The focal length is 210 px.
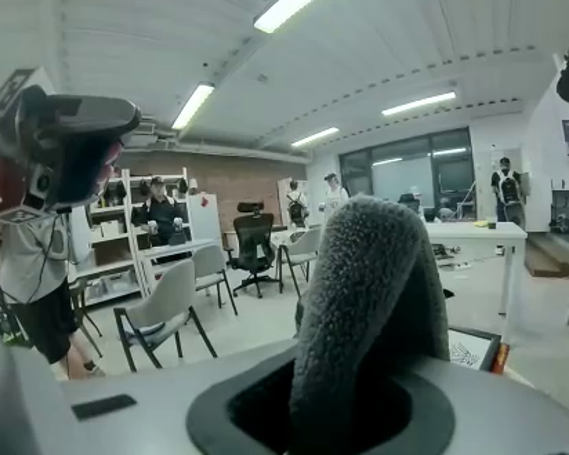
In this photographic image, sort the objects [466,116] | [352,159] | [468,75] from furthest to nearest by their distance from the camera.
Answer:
[352,159], [466,116], [468,75]

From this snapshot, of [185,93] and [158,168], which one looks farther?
[158,168]

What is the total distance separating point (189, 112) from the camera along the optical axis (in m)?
2.640

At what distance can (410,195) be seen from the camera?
3784 millimetres

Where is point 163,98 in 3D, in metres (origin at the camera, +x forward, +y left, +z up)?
(2.723, 1.841, 1.876)

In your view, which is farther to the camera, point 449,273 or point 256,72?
point 256,72

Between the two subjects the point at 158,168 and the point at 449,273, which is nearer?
the point at 449,273

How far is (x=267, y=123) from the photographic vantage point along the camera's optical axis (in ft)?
13.665

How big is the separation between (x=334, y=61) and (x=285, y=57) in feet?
2.093

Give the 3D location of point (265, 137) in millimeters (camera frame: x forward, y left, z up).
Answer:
(4783, 481, 2113)

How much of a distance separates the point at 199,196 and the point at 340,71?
3.121 metres

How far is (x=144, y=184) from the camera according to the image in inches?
125.49

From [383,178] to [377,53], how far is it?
307.1 centimetres

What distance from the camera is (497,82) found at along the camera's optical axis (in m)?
1.825

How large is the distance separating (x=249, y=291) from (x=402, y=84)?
12.194 feet

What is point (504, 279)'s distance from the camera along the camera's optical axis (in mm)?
1009

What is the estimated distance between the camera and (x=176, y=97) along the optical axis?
276.2cm

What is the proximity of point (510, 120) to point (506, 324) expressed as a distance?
4.083 meters

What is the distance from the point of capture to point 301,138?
4464mm

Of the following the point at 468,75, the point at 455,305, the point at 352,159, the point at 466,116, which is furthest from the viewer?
the point at 352,159

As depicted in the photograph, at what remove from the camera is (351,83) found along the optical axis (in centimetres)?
274.5

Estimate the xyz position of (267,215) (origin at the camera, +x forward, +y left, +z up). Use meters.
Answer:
(2.601, 0.214, 0.145)

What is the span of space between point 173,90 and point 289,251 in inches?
108.07
